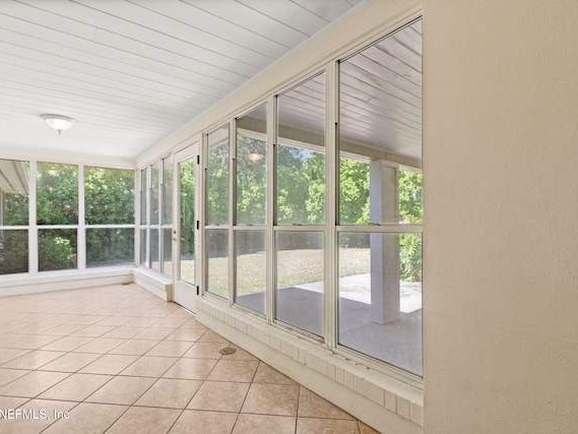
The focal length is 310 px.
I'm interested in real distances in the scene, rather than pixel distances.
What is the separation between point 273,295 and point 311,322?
1.40 feet

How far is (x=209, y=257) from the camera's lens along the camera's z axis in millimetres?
3562

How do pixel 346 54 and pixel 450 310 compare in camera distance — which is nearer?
pixel 450 310

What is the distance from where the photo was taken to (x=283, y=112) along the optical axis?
101 inches

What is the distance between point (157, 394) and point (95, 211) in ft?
16.4

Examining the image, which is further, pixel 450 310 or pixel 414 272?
pixel 414 272

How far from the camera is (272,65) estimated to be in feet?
7.98

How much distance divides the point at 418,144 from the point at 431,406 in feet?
4.16

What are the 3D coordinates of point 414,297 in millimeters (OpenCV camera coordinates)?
(695, 444, 1701)

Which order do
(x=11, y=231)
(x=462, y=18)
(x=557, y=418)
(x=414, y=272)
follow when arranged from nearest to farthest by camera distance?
(x=557, y=418), (x=462, y=18), (x=414, y=272), (x=11, y=231)

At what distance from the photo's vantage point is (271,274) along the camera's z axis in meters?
2.56

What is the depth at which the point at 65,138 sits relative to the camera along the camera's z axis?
4578mm

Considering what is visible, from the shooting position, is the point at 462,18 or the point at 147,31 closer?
the point at 462,18

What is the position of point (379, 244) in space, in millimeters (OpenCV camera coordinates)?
(545, 166, 1854)

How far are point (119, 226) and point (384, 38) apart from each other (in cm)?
604

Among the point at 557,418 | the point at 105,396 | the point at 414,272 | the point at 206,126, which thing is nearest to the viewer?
the point at 557,418

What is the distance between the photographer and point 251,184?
290cm

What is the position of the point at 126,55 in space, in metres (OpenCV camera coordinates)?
(-1.21, -1.20, 2.23)

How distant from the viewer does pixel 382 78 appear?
1923mm

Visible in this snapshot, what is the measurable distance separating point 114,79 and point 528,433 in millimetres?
3438

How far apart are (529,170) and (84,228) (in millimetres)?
6720

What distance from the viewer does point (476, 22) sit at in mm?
1252

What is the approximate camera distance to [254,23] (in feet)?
6.20
